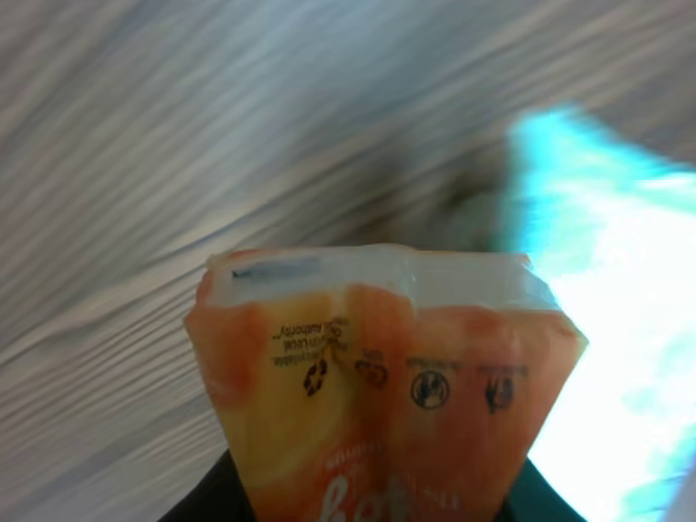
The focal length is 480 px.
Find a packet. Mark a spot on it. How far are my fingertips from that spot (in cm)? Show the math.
Where the fingertips would meet: at (358, 427), depth ≈ 9.5 cm
Packet: at (388, 353), depth ≈ 6.4 cm
Forward = object depth - fingertip depth = 6.4 - 9.5 = -3.1 cm
Right of the fingertips ≈ 0.4 cm
Down from the fingertips ≈ -2.1 cm
Total distance = sqrt(forward^2 + right^2 + down^2) = sqrt((-3.1)^2 + 0.4^2 + (-2.1)^2) = 3.8 cm
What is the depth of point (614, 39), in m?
0.210
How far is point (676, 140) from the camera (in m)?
0.224
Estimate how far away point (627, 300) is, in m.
0.230
